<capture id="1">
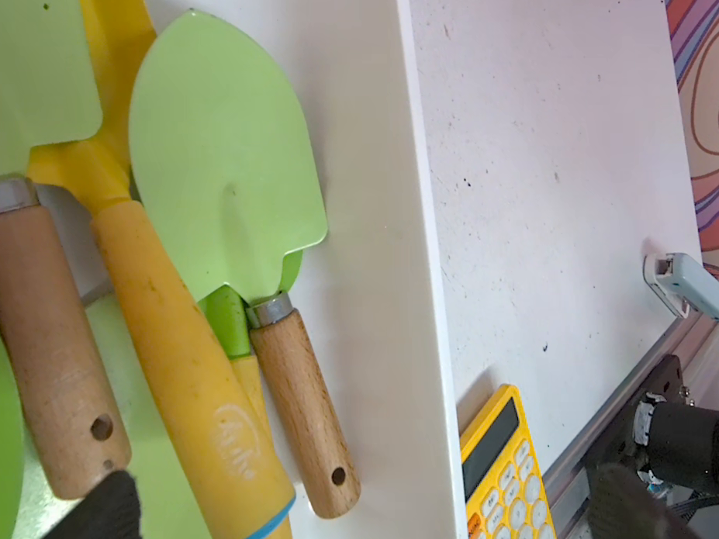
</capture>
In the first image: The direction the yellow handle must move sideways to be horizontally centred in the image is right.
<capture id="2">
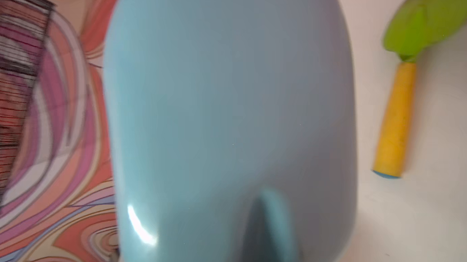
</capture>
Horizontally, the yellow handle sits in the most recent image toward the right.
